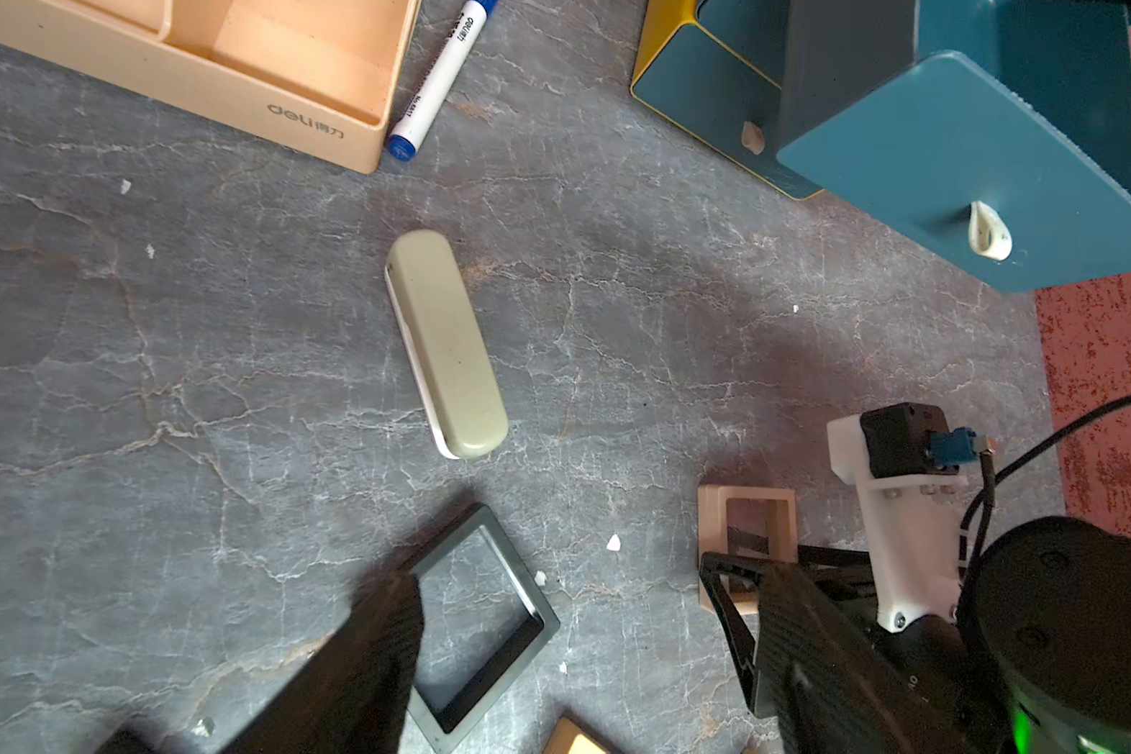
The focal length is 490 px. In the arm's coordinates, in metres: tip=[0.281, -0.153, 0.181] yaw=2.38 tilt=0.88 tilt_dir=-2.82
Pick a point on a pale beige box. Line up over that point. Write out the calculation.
Pale beige box: pixel (234, 3)
Spot straight below the gripper: (421, 519)
Offset right in the image ≈ -0.113 m
Offset up in the image ≈ 0.234 m
Image right, in the arm's axes = (cos(yaw), sin(yaw)) = (cos(2.38), sin(2.38)) = (-0.724, 0.690)
Image up, in the arm's axes = (-sin(yaw), cos(yaw)) = (-0.690, -0.724)
Move = offset right * image right + offset up * image up = -0.113 * (-0.724, 0.690) + 0.234 * (-0.690, -0.724) = (-0.080, -0.247) m
Goal = tip + move = (0.281, -0.153) + (-0.080, -0.247) = (0.201, -0.400) m
Length of the move = sqrt((-0.080)^2 + (-0.247)^2) = 0.260 m
Lined up to begin with (within 0.02 m)? 0.260 >= 0.02, so no
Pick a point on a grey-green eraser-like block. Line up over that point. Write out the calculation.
Grey-green eraser-like block: pixel (436, 317)
Spot straight below the gripper: (421, 519)
Offset right in the image ≈ -0.009 m (as if seen from straight overhead; perspective puts the point's pixel right of the landing spot)
Offset up in the image ≈ 0.086 m
Image right, in the arm's axes = (cos(yaw), sin(yaw)) = (cos(2.38), sin(2.38)) = (-0.724, 0.690)
Image up, in the arm's axes = (-sin(yaw), cos(yaw)) = (-0.690, -0.724)
Move = offset right * image right + offset up * image up = -0.009 * (-0.724, 0.690) + 0.086 * (-0.690, -0.724) = (-0.053, -0.068) m
Goal = tip + move = (0.281, -0.153) + (-0.053, -0.068) = (0.228, -0.221) m
Length of the move = sqrt((-0.053)^2 + (-0.068)^2) = 0.086 m
Lined up to begin with (within 0.02 m)? 0.086 >= 0.02, so no
